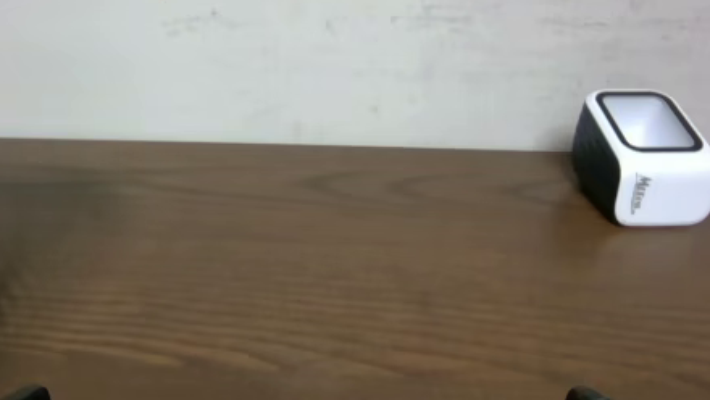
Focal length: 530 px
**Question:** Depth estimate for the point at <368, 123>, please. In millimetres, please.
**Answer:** 604

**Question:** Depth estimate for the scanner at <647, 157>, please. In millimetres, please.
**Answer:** 457

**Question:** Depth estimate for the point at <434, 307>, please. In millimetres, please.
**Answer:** 372

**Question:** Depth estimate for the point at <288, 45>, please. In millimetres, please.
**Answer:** 558

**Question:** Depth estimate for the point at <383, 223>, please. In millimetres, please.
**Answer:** 467

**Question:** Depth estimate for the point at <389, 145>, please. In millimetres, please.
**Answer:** 617

